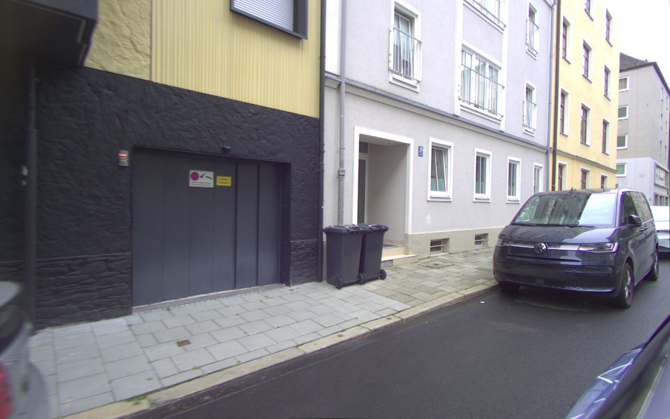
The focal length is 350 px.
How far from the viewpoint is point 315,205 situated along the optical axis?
259 inches

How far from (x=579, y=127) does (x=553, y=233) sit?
1533 cm

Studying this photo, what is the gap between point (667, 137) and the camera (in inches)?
1473

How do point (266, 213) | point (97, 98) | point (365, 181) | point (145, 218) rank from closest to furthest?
point (97, 98) → point (145, 218) → point (266, 213) → point (365, 181)

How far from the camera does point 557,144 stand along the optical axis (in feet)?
49.4

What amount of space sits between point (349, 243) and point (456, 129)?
18.5 ft

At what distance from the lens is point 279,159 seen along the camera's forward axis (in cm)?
610

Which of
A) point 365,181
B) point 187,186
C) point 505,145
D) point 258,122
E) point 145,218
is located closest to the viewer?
point 145,218

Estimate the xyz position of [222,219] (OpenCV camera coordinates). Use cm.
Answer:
(-179, 22, 574)

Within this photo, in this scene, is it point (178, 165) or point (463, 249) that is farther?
point (463, 249)

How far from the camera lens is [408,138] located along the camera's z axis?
836 centimetres

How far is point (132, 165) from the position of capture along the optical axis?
4.54 m

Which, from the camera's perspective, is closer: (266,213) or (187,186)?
(187,186)

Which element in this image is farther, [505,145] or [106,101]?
[505,145]

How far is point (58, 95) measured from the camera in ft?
13.2

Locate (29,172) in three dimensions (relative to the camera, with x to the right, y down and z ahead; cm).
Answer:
(-327, -35, 376)

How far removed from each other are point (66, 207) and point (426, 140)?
7.57m

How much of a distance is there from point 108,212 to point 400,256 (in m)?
5.89

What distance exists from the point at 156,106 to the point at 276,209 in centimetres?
254

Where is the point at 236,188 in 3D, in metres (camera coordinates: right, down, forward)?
(-1.61, -0.28, 5.94)

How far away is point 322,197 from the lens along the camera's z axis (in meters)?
6.45

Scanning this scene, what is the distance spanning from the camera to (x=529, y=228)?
597 centimetres

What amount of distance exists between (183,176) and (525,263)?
18.6 ft
